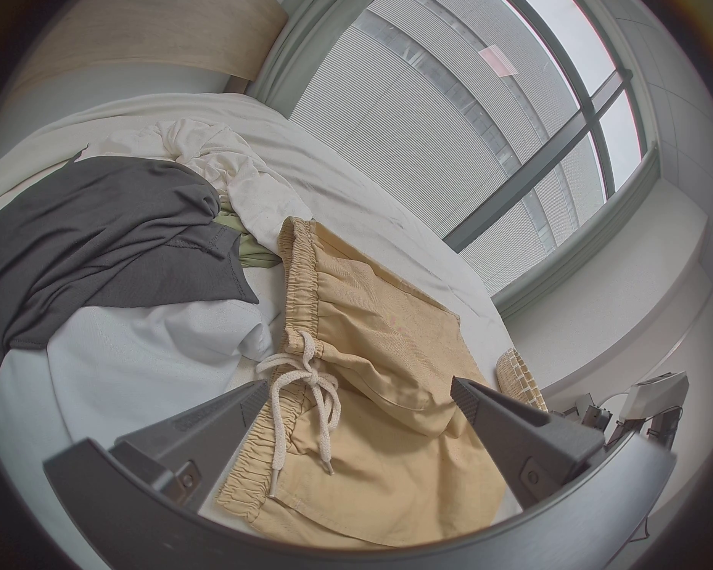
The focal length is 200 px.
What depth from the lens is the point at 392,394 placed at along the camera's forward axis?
161mm

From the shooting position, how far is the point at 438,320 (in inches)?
16.30

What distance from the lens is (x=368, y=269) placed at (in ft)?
0.99

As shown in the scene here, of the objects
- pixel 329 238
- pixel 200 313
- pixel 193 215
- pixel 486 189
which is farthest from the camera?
pixel 486 189

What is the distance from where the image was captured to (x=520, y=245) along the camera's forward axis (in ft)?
4.32

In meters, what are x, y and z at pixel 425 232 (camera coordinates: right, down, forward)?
(0.368, -0.279, 0.998)

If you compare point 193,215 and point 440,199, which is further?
point 440,199

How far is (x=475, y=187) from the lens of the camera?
3.704ft

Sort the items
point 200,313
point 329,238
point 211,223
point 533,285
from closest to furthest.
point 200,313 → point 211,223 → point 329,238 → point 533,285

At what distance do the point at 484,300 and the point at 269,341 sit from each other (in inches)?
44.38

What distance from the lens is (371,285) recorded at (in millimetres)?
287

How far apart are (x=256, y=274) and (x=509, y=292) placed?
1885 mm

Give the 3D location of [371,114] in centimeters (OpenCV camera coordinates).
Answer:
(8.4, -92.3, 85.9)

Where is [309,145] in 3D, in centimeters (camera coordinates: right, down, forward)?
(-17.7, -52.7, 64.1)

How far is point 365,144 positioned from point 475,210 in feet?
2.92

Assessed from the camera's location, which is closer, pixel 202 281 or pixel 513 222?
pixel 202 281

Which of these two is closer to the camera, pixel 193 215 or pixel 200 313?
pixel 200 313

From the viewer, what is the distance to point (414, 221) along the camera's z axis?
0.97 metres

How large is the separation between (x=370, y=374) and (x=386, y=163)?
3.957ft

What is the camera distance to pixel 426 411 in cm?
17.2

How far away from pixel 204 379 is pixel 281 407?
6.2cm

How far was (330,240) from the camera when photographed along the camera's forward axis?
27.8 centimetres

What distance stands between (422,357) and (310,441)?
0.18 metres
